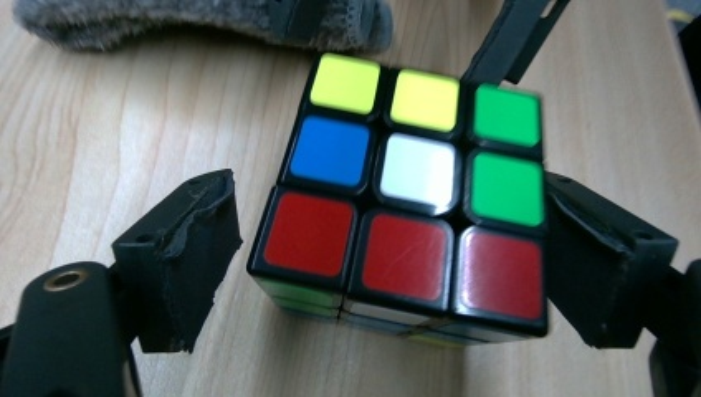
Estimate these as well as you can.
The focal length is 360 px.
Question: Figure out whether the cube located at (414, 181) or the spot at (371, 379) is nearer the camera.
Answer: The cube located at (414, 181)

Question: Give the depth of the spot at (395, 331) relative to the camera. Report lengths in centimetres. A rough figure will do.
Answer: ~10 centimetres

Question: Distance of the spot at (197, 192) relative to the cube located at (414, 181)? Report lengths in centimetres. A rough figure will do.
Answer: ~5 centimetres

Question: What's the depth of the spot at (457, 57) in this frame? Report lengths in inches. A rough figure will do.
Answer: ~7 inches

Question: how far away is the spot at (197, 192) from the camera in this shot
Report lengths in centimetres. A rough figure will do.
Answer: ~8 centimetres

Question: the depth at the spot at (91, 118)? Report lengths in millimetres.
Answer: ~141 millimetres

